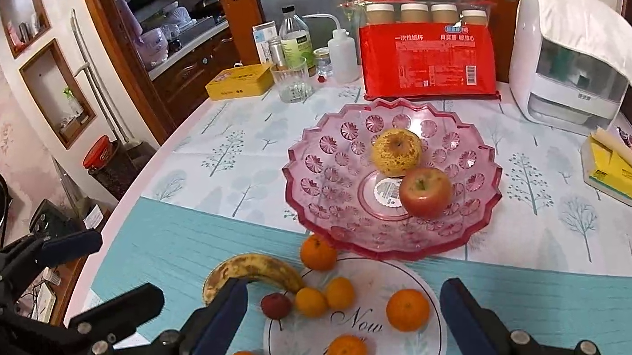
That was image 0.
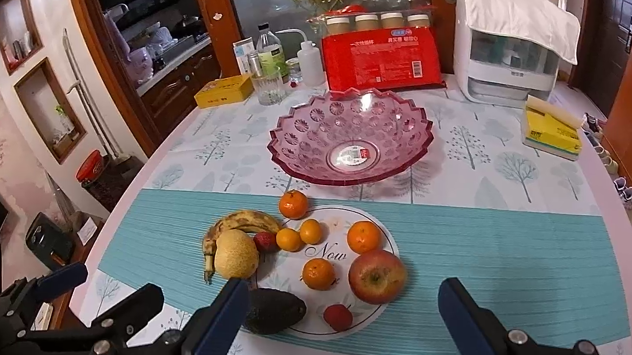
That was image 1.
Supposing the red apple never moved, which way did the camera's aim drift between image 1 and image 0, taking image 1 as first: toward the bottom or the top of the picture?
The bottom
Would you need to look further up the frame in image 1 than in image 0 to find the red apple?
No
